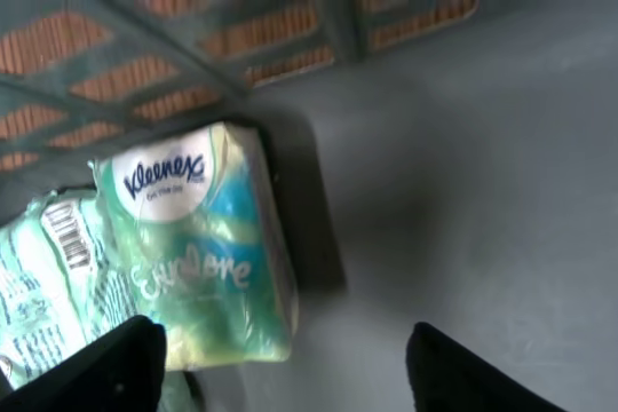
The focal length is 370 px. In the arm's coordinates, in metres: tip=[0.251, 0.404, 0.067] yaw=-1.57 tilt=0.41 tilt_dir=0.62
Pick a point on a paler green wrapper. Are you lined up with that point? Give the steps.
Paler green wrapper: at (29, 292)
Where the gripper would land: (297, 304)
Gap right in the image ≈ -0.105 m
Gap up in the image ≈ -0.006 m (as if seen from straight overhead; perspective puts the point's pixel above the landing spot)
Image right, in the arm's axes = (cos(yaw), sin(yaw)) = (cos(-1.57), sin(-1.57)) = (0.001, -1.000)
Image up, in the arm's axes = (-sin(yaw), cos(yaw)) = (1.000, 0.001)
Move = gap right · image right + gap up · image up = -0.105 · (0.001, -1.000) + (-0.006) · (1.000, 0.001) = (-0.006, 0.105) m
Goal = tip + move = (0.251, 0.404) + (-0.006, 0.105) = (0.245, 0.509) m
Length of the move = √((-0.006)² + 0.105²) = 0.105 m
Lined up (within 0.02 m)? 0.105 ≥ 0.02, so no
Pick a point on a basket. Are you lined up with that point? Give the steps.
Basket: at (464, 172)
Where the gripper would land: (297, 304)
Gap right in the image ≈ 0.049 m
Gap up in the image ≈ 0.043 m
Image right, in the arm's axes = (cos(yaw), sin(yaw)) = (cos(-1.57), sin(-1.57)) = (0.001, -1.000)
Image up, in the arm's axes = (-sin(yaw), cos(yaw)) = (1.000, 0.001)
Move = gap right · image right + gap up · image up = 0.049 · (0.001, -1.000) + 0.043 · (1.000, 0.001) = (0.043, -0.049) m
Goal = tip + move = (0.251, 0.404) + (0.043, -0.049) = (0.294, 0.355) m
Length of the move = √(0.043² + (-0.049)²) = 0.065 m
Lined up (within 0.02 m)? 0.065 ≥ 0.02, so no
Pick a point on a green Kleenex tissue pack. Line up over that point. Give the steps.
Green Kleenex tissue pack: at (206, 252)
Where the gripper would land: (297, 304)
Gap right in the image ≈ -0.026 m
Gap up in the image ≈ 0.018 m
Image right, in the arm's axes = (cos(yaw), sin(yaw)) = (cos(-1.57), sin(-1.57)) = (0.001, -1.000)
Image up, in the arm's axes = (-sin(yaw), cos(yaw)) = (1.000, 0.001)
Move = gap right · image right + gap up · image up = -0.026 · (0.001, -1.000) + 0.018 · (1.000, 0.001) = (0.018, 0.026) m
Goal = tip + move = (0.251, 0.404) + (0.018, 0.026) = (0.269, 0.430) m
Length of the move = √(0.018² + 0.026²) = 0.032 m
Lined up already (within 0.02 m)? 0.032 ≥ 0.02, so no
